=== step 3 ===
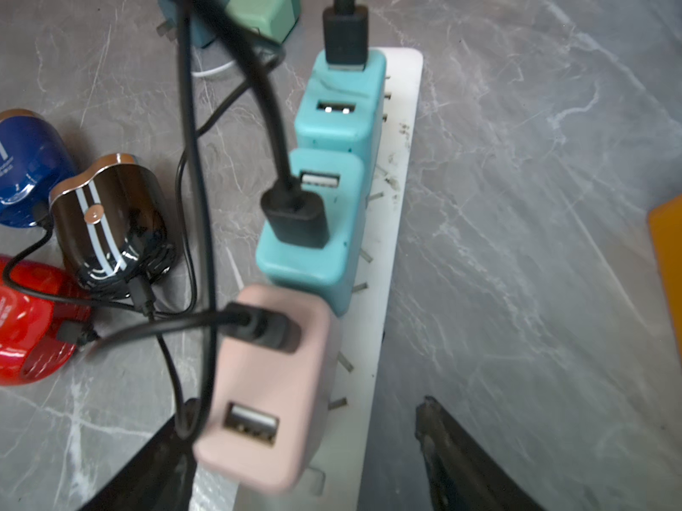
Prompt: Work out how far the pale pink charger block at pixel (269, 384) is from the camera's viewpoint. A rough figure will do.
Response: approx. 6 cm

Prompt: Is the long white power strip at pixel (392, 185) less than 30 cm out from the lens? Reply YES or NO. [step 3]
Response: YES

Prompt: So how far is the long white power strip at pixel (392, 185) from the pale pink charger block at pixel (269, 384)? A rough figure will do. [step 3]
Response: approx. 10 cm

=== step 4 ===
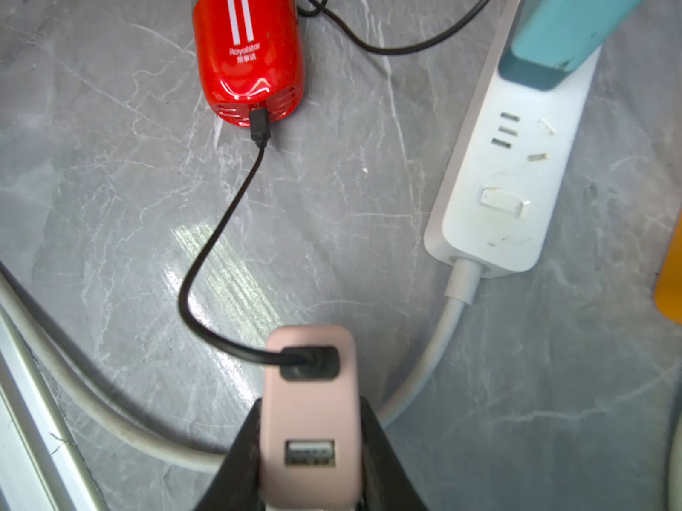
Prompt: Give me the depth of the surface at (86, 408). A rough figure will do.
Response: approx. 13 cm

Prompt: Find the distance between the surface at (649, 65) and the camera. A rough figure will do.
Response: approx. 17 cm

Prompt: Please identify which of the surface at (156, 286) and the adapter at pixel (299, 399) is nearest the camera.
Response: the adapter at pixel (299, 399)

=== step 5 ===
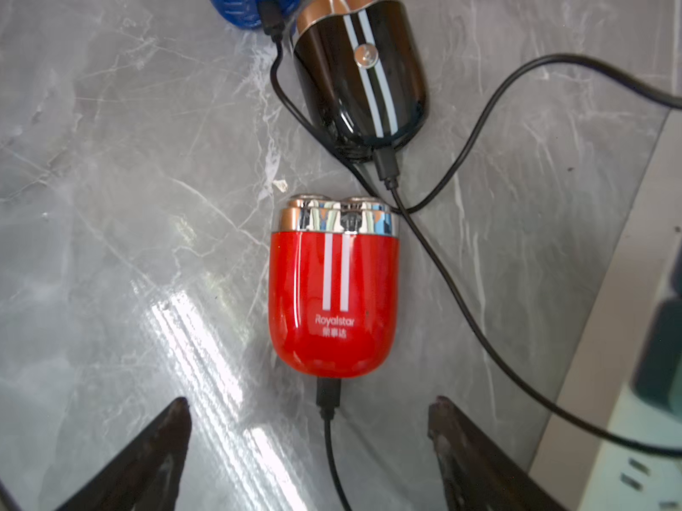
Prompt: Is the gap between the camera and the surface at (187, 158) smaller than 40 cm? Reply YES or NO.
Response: YES

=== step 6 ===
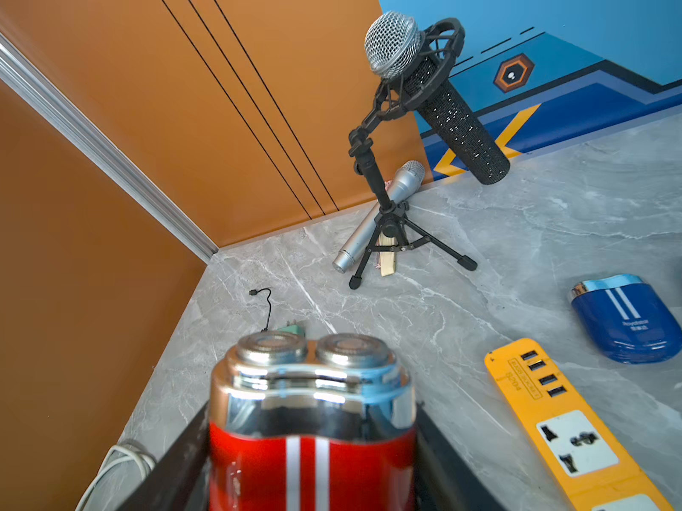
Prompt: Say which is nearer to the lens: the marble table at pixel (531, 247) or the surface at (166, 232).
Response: the marble table at pixel (531, 247)

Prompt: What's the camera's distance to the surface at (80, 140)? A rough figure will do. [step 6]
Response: approx. 54 cm

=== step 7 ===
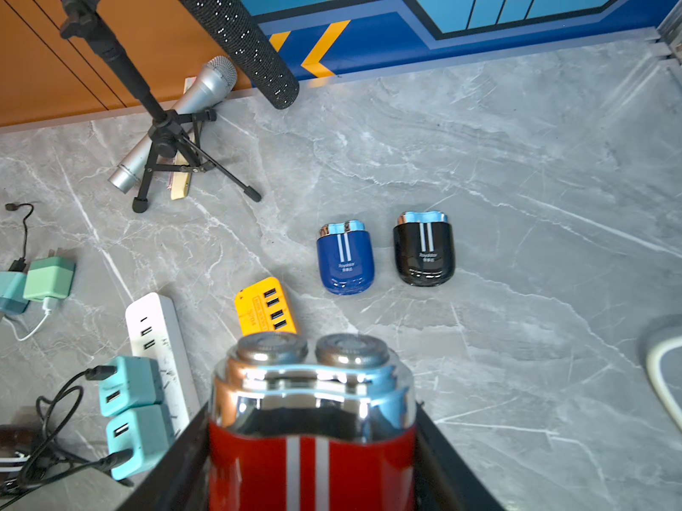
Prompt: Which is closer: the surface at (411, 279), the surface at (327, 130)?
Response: the surface at (411, 279)

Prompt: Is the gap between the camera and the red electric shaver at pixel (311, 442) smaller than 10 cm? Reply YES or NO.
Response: YES

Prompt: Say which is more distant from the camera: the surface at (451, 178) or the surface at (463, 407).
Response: the surface at (451, 178)

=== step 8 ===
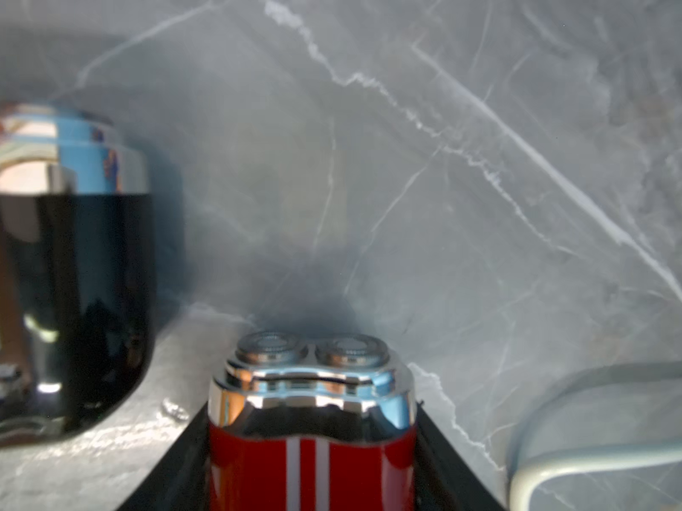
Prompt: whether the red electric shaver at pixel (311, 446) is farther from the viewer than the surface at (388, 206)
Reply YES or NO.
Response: NO

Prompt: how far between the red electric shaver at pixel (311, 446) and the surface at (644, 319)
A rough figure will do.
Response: approx. 17 cm

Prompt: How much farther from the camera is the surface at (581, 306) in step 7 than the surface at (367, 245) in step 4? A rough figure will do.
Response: 14 cm

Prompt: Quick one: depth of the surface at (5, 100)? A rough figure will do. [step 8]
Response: approx. 7 cm

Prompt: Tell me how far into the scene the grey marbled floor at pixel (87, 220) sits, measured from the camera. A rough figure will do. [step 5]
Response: approx. 14 cm

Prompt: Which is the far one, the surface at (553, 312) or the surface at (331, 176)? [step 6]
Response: the surface at (331, 176)

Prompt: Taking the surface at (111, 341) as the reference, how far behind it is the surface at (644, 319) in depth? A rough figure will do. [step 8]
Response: approx. 9 cm

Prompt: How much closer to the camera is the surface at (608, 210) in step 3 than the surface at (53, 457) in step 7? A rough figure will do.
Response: 10 cm

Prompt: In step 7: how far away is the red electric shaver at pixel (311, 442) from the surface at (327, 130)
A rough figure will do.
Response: approx. 38 cm

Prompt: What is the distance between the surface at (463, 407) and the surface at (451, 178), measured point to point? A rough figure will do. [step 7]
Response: approx. 22 cm

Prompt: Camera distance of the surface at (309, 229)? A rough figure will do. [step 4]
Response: approx. 15 cm

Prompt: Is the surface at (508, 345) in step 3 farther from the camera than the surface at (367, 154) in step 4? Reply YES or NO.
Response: NO

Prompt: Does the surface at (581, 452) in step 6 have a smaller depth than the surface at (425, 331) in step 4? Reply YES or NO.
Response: NO

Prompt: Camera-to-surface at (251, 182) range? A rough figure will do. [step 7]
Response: approx. 37 cm

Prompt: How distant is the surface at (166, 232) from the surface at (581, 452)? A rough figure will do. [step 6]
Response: approx. 80 cm

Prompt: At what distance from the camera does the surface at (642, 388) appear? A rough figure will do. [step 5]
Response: approx. 12 cm

